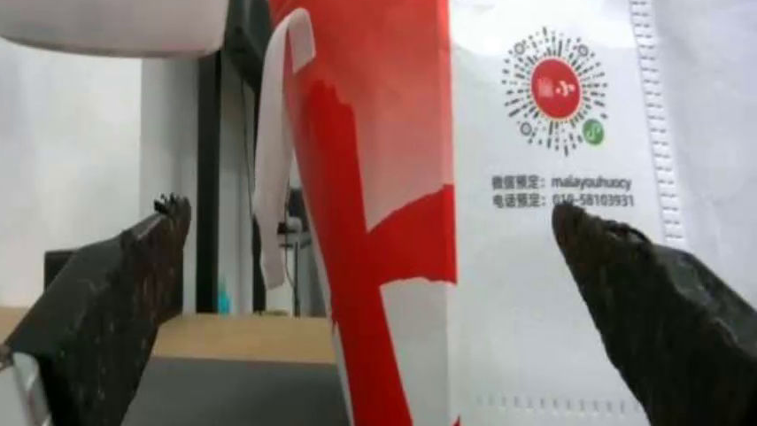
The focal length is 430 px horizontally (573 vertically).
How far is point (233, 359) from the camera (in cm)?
58.6
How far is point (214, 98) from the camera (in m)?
1.003
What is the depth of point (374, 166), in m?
0.220
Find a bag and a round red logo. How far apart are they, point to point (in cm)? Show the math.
Bag: at (463, 83), depth ≈ 19.9 cm
Round red logo: at (554, 81), depth ≈ 19.6 cm
Difference in the image plane ≈ 4.1 cm
Depth difference = 19.9 - 19.6 = 0.3 cm
Distance = √(difference in the image plane² + depth difference²) = √(4.1² + 0.3²) = 4.1 cm
